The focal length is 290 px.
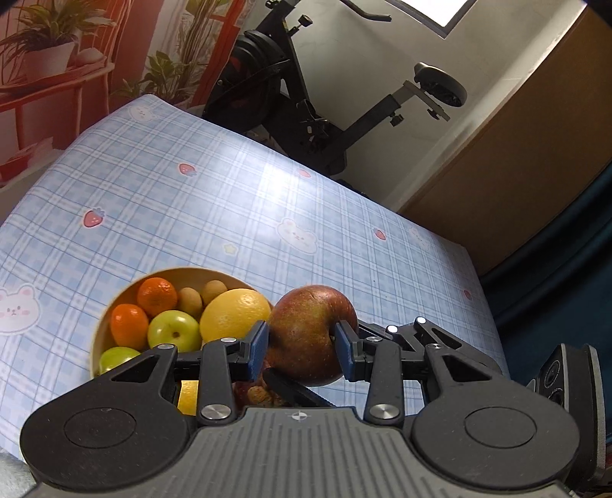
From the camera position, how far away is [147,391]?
0.063 metres

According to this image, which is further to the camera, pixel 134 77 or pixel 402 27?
pixel 402 27

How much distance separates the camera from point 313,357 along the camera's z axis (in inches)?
5.90

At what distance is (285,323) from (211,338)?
83mm

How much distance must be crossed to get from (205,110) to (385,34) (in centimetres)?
87.5

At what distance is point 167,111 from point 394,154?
3.482 ft

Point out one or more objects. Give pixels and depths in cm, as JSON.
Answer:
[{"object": "lemon", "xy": [233, 314], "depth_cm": 21.2}, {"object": "exercise bike", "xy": [306, 115], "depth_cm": 83.6}, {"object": "red apple", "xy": [306, 326], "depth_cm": 15.3}, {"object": "tablecloth", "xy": [230, 199], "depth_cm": 38.2}]

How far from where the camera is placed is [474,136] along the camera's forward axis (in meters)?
0.552

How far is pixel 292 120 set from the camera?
105.5 cm

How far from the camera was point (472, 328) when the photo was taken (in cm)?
49.8

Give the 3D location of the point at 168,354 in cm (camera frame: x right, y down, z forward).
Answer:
(-4.5, 3.2, 8.7)

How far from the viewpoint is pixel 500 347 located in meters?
0.519

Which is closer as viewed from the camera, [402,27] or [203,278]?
[203,278]

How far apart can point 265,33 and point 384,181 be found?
87.2 cm

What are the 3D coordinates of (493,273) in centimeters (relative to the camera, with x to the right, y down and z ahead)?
(56.7, 3.8, 69.8)

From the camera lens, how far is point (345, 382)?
30.4 centimetres

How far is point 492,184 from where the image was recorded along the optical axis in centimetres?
58.7

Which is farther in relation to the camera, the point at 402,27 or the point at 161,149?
the point at 402,27
